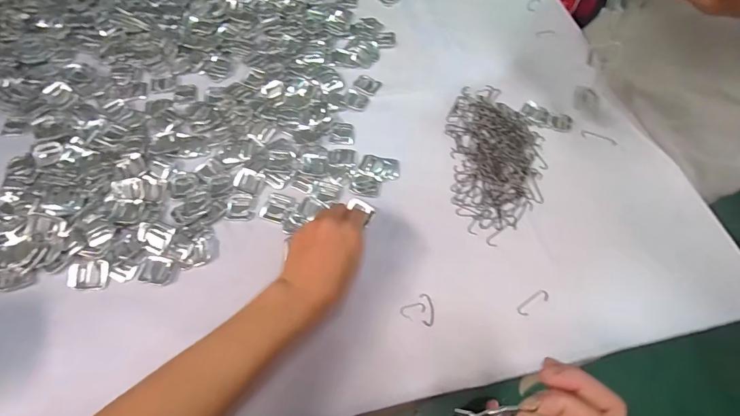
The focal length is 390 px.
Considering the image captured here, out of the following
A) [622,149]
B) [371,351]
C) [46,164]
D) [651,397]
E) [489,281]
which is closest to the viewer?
[371,351]

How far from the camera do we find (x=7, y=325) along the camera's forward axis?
0.383 meters

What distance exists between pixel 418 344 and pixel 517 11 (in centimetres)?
57.3

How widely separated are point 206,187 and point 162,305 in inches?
5.58

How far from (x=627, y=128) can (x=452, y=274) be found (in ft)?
1.100

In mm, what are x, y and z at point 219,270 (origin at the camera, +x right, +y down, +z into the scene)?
(-162, 67, 414)

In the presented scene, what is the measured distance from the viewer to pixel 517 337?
1.286 feet

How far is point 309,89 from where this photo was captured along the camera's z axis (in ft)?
1.769

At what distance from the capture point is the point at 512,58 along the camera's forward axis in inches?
23.24

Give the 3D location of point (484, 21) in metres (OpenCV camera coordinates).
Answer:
(0.188, -0.306, 0.634)

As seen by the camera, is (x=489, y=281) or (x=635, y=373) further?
(x=635, y=373)

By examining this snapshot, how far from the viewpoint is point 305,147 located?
498 millimetres

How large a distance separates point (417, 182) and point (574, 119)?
0.249 m

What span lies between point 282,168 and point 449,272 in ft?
0.776

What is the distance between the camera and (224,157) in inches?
18.97

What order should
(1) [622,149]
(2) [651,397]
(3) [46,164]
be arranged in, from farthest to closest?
(2) [651,397], (1) [622,149], (3) [46,164]

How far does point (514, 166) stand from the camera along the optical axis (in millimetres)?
491

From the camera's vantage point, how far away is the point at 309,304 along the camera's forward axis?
0.311 m

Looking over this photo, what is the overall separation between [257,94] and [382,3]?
286 mm

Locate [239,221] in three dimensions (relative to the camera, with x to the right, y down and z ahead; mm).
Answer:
(-150, 15, 445)

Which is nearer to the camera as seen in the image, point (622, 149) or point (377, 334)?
point (377, 334)

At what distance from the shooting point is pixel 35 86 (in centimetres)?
53.4

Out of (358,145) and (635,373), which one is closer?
(358,145)
